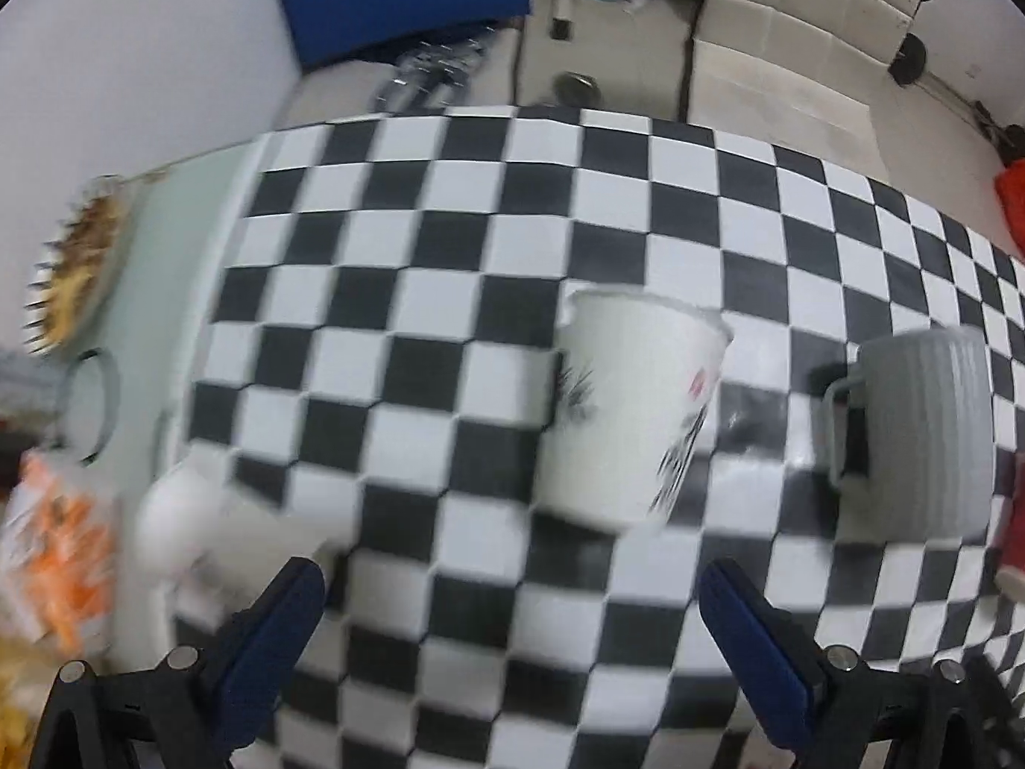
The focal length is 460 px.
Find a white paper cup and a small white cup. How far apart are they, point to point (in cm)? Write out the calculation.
White paper cup: at (629, 413), depth ≈ 16.7 cm
Small white cup: at (178, 518), depth ≈ 18.0 cm
Offset in the image plane ≈ 21.4 cm
Depth offset = 18.0 − 16.7 = 1.3 cm
Total distance = √(offset in the image plane² + depth offset²) = √(21.4² + 1.3²) = 21.4 cm
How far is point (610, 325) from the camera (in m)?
0.17
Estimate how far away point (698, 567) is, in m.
0.22
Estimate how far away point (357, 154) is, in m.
0.27
